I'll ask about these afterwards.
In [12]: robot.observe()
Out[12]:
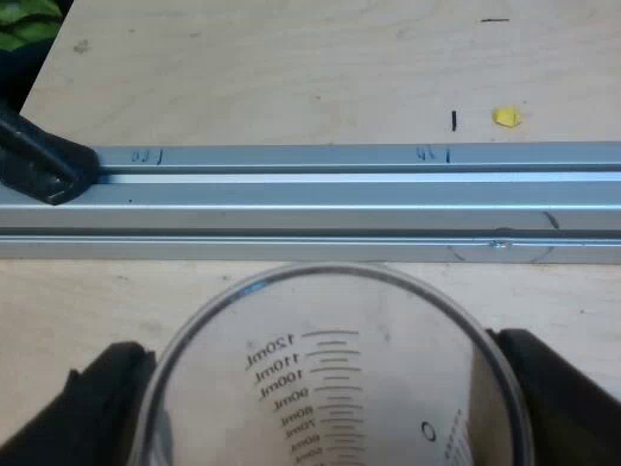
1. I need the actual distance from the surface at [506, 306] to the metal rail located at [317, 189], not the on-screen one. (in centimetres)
around 7.3 centimetres
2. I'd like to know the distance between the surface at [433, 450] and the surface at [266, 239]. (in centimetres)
around 12.5 centimetres
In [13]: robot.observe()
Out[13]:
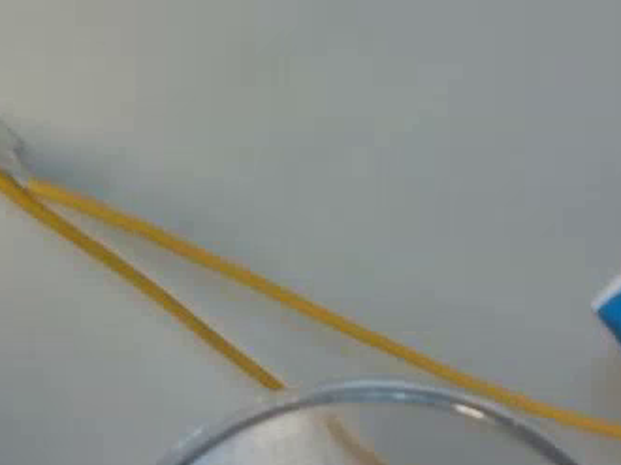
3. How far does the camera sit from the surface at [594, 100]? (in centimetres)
around 109.1 centimetres
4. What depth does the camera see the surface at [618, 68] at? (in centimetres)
around 109.1 centimetres
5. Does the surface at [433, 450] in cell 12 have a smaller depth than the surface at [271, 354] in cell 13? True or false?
true
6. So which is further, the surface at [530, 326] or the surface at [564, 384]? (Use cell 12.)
the surface at [530, 326]
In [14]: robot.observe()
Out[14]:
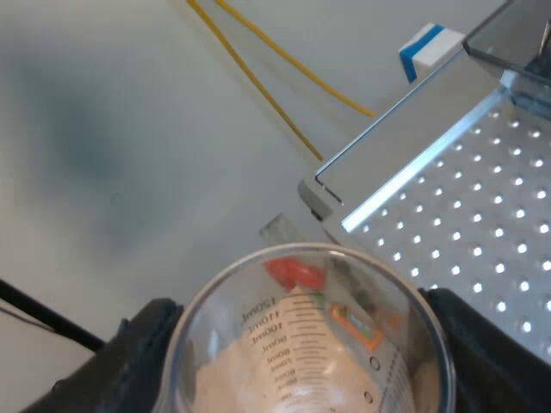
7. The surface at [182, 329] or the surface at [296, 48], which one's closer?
the surface at [182, 329]
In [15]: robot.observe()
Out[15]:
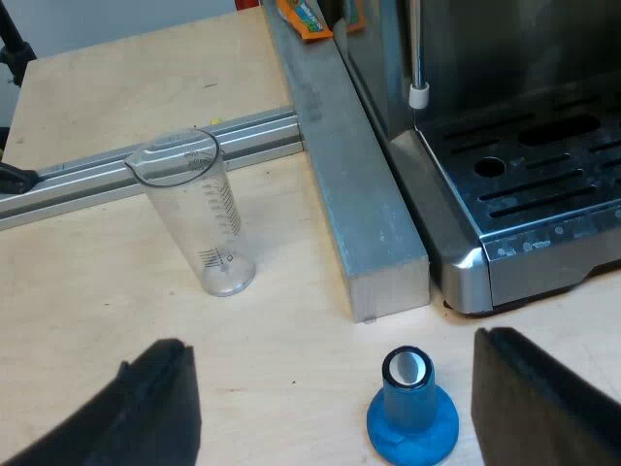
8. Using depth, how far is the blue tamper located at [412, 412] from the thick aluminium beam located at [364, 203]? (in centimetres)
around 14.6 centimetres
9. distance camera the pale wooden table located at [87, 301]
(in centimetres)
around 43.4 centimetres
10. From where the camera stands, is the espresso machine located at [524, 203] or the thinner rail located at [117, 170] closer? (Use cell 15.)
the espresso machine
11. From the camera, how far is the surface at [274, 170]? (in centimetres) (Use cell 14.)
around 128.6 centimetres
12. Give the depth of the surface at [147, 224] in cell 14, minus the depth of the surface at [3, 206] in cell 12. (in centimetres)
97.3 centimetres
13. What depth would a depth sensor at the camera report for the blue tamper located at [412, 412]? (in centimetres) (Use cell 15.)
around 29.1 centimetres
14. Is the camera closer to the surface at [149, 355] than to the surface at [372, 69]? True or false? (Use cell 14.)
true
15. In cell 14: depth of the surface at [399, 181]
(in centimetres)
around 38.1 centimetres
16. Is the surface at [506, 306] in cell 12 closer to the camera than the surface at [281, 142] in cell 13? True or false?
true
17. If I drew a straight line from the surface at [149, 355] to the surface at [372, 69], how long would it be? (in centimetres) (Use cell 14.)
around 117.7 centimetres
